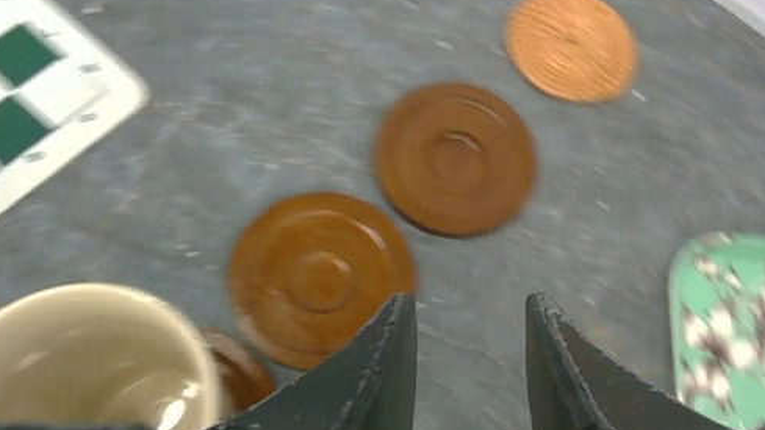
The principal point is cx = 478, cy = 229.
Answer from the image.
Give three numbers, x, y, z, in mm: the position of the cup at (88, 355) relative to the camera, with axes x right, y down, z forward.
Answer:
(-164, 53, 283)
